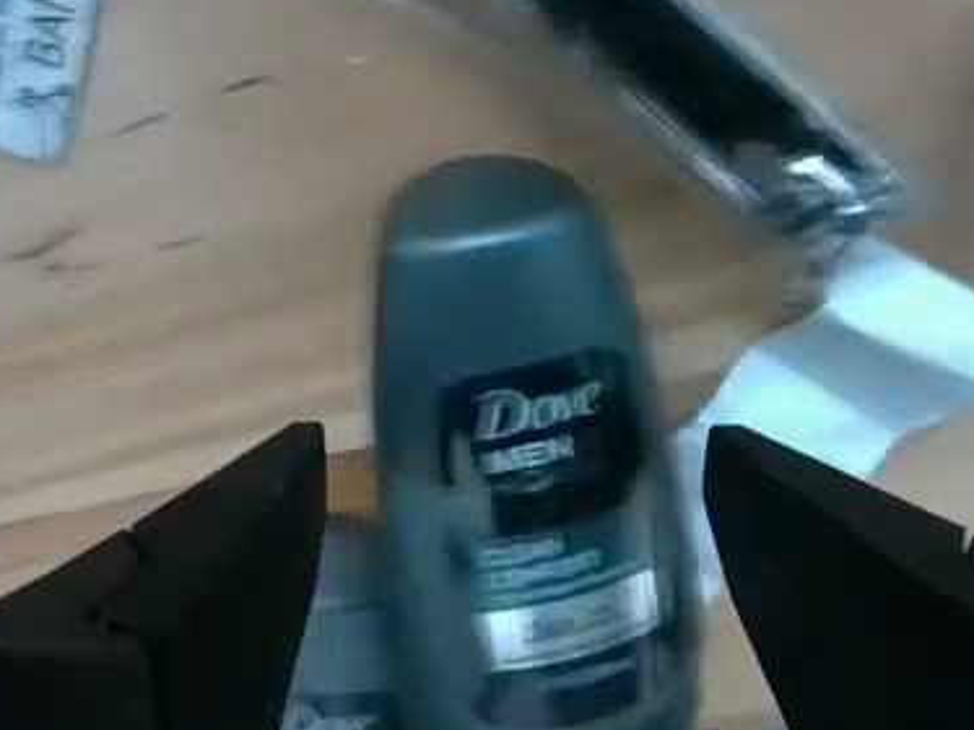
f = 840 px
the dark grey Dove Men deodorant at column 512, row 474 observed depth: 10.8cm
